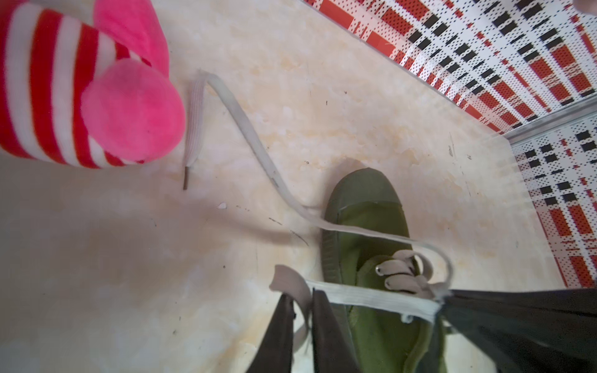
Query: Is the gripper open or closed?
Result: The gripper is closed on a shoelace.
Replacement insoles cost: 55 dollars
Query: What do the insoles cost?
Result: 55 dollars
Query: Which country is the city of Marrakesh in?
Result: Morocco
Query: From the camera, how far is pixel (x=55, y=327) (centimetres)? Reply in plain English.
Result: That's 11.2 cm.
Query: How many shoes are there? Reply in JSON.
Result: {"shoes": 1}
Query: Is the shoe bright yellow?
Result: No, the shoe is dark green.
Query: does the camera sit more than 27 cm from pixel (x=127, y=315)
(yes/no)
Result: No.
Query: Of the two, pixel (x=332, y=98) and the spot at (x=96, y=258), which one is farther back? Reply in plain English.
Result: Pixel (x=332, y=98) is more distant.
